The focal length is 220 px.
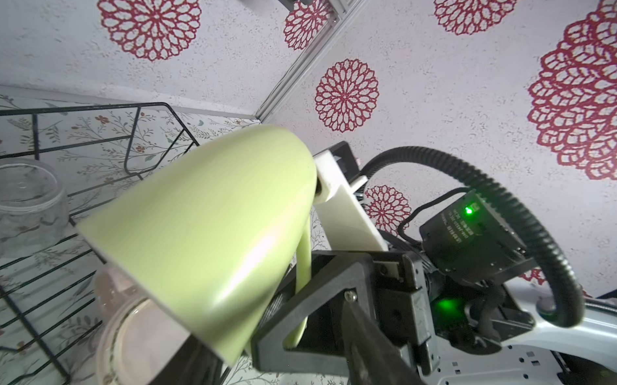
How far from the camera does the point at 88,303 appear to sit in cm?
24.3

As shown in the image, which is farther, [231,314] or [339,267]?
[339,267]

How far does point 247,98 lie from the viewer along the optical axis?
2.410 feet

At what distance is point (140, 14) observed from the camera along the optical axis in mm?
354

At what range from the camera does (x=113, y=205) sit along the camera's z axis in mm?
74

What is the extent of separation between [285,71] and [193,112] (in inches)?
13.65

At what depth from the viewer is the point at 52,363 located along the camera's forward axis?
20.5 cm

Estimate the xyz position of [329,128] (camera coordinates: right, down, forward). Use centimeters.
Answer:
(6.7, -21.0, 77.1)

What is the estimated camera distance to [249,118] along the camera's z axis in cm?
77.3

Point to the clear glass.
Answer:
(23, 199)

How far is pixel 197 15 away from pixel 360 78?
0.472 metres

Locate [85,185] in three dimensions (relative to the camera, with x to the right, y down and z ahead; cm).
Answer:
(-33.6, -1.0, 30.1)

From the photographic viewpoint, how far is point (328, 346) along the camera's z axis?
0.477 ft

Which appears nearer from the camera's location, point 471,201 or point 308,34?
point 471,201

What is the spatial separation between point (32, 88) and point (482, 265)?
638mm

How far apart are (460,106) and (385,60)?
235 mm

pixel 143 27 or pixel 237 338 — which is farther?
pixel 143 27

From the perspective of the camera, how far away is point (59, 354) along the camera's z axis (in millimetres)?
211
